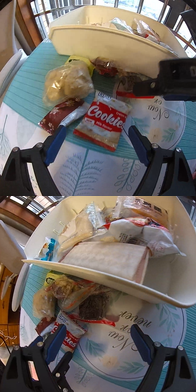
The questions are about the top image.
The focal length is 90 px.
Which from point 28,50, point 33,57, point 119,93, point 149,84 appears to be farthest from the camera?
point 28,50

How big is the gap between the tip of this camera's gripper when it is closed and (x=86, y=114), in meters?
0.021

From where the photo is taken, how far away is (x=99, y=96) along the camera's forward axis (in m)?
0.144

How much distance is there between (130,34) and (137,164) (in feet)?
0.679

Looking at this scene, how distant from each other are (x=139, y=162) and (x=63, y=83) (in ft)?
0.588

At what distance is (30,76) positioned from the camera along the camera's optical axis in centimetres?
18.0

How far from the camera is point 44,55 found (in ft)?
0.678

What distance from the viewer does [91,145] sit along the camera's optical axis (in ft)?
0.430

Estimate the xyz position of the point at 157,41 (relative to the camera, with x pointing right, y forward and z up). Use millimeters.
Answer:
(140, 155, 135)

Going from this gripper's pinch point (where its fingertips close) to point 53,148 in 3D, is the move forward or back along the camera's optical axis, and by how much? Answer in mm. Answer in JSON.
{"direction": "back", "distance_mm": 57}

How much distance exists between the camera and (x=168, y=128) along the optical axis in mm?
141

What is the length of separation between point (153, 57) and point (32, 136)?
25.9cm

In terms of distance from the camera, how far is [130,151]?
0.418 ft

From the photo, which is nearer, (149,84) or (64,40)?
(149,84)

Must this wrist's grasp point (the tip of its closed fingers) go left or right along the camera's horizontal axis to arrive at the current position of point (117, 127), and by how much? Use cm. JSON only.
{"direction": "right", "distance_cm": 3.2}

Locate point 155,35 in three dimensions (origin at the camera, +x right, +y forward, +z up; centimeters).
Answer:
(16.6, 18.7, 18.3)

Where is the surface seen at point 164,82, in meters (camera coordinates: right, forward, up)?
(0.055, 0.062, 0.013)

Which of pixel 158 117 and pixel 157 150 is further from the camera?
pixel 158 117

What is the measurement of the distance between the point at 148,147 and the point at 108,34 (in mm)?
159

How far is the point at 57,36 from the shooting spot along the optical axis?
0.476 feet

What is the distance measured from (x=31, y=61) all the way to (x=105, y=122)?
0.845 feet

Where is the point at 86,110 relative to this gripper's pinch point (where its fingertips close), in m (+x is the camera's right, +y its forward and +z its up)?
(-0.015, 0.019, 0.022)

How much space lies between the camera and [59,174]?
10.6 cm

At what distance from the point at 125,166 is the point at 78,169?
7.7 centimetres

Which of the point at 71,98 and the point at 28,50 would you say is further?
the point at 28,50

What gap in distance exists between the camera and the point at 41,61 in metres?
0.198

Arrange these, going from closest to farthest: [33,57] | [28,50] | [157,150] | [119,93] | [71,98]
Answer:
[157,150]
[71,98]
[119,93]
[33,57]
[28,50]
